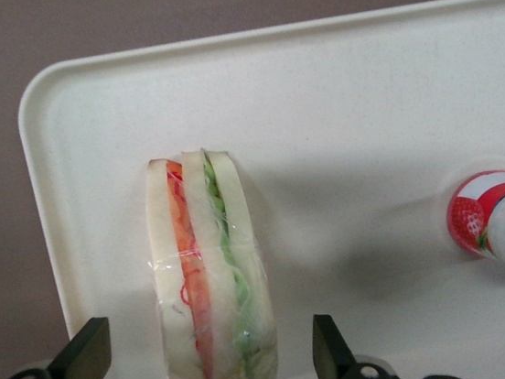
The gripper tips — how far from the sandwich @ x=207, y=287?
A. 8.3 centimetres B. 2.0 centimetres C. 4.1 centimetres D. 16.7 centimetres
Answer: B
